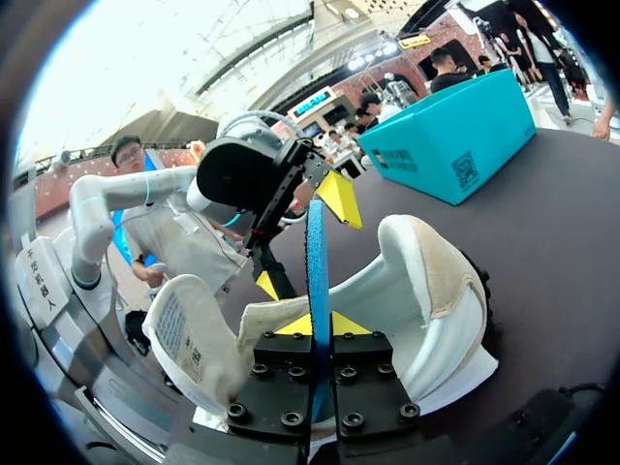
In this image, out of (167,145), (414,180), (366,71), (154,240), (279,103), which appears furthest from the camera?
(279,103)

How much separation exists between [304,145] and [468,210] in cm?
22.3

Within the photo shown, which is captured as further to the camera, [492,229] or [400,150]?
[400,150]

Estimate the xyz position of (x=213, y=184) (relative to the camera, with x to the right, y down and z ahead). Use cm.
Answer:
(-11.1, -5.4, 17.8)

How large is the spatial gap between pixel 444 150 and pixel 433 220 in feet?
0.330

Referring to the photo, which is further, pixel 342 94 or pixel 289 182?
pixel 342 94

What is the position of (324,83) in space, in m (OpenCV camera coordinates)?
(-0.001, -5.209, 5.449)

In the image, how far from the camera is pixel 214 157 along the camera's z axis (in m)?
0.163

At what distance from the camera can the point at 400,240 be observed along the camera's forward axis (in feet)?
0.286

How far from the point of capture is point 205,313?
0.100 meters

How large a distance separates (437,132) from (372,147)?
0.261m

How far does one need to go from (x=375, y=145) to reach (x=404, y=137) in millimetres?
167

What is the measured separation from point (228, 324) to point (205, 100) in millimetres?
6866

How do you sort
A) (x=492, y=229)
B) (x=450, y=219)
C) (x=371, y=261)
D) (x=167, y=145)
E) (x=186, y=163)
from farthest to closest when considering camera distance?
(x=167, y=145)
(x=186, y=163)
(x=371, y=261)
(x=450, y=219)
(x=492, y=229)

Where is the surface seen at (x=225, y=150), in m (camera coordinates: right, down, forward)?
(-0.094, -0.083, 0.164)

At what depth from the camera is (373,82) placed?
16.469ft

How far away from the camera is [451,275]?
0.225ft

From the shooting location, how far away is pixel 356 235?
15.14 inches

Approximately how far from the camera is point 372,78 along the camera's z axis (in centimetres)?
495.4

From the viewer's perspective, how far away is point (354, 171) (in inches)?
99.99

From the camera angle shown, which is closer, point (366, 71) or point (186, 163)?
point (186, 163)

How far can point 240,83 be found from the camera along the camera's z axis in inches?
184.95

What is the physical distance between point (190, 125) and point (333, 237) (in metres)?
6.489
